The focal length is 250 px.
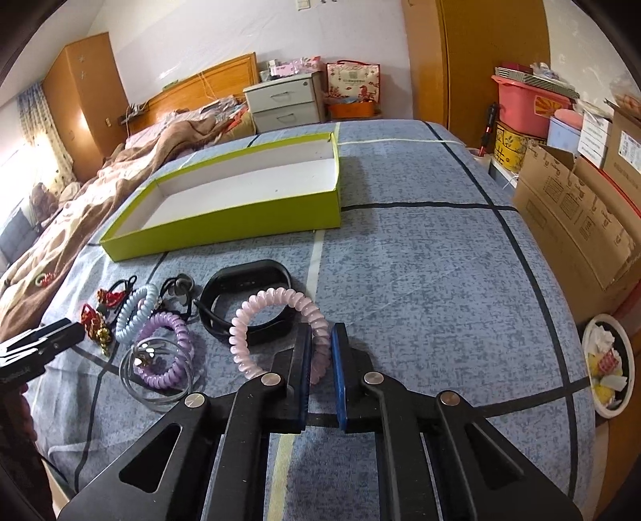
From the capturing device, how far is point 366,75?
117.2 centimetres

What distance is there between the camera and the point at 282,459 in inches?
3.40

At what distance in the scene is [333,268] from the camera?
0.528 ft

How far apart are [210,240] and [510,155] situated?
1043 millimetres

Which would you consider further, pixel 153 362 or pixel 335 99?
pixel 335 99

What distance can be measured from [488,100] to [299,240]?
3.514 feet

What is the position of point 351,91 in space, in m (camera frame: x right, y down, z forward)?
(0.209, -1.135, 1.266)

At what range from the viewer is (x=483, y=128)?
2.450 feet

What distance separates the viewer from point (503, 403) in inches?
3.22

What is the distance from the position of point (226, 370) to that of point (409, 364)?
0.320 ft

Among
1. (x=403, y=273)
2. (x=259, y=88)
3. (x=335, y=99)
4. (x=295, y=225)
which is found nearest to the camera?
(x=403, y=273)

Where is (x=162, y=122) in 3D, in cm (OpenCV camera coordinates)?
(-124.5, -116.6, 140.6)

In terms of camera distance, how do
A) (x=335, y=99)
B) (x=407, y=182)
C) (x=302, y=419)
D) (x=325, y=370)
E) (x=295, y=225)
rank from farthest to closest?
(x=335, y=99), (x=407, y=182), (x=295, y=225), (x=325, y=370), (x=302, y=419)

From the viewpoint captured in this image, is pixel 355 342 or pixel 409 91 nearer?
pixel 355 342

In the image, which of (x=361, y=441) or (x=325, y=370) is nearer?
(x=361, y=441)

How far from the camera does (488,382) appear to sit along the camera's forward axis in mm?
92

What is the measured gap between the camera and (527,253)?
138 millimetres

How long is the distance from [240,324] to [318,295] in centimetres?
5.0

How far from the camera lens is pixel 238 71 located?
1248 millimetres

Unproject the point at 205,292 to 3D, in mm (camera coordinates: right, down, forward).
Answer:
(-72, 15, 145)

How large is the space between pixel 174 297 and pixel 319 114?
137.7cm

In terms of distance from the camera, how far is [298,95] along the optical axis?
108.5 centimetres

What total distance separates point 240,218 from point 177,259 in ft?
0.243
